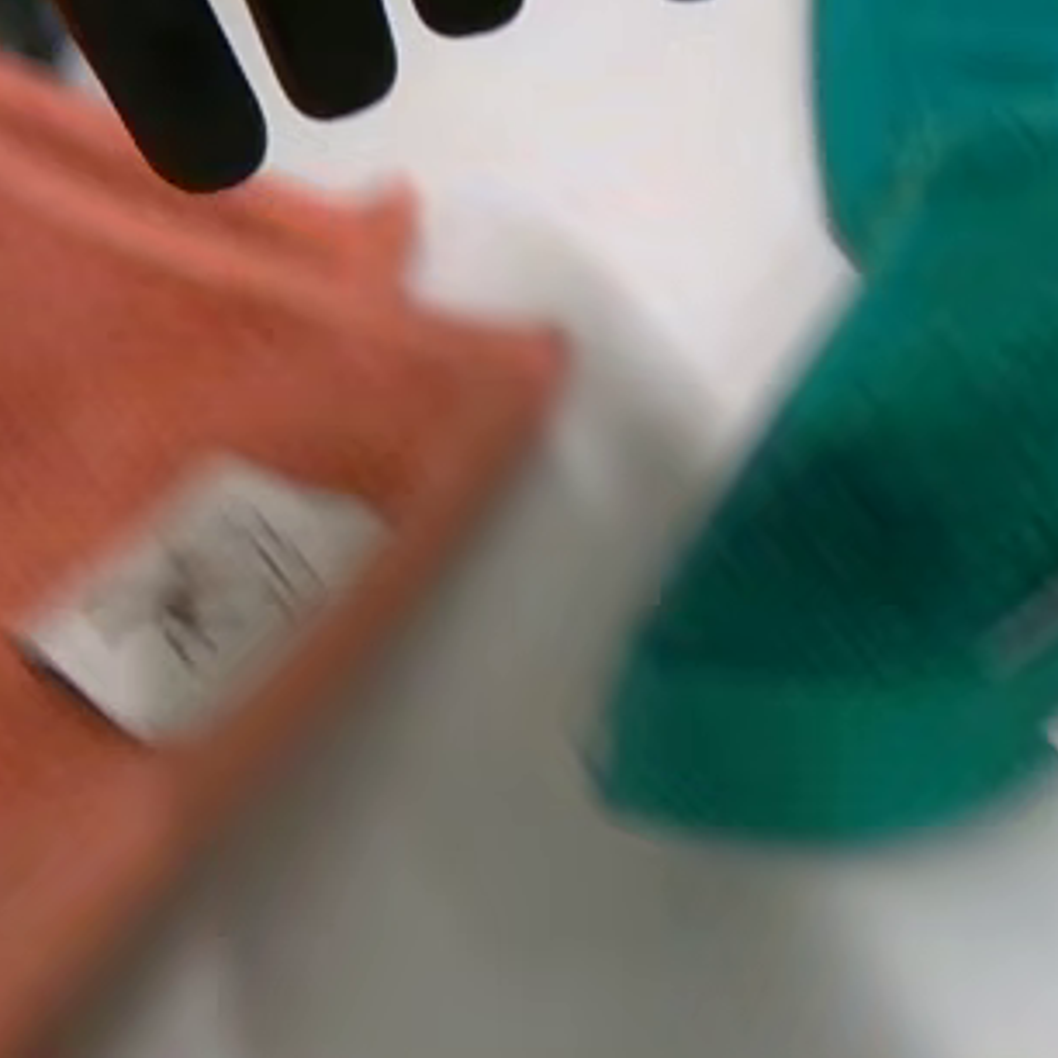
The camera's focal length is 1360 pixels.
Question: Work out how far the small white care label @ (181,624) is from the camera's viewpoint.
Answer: 0.201 m.

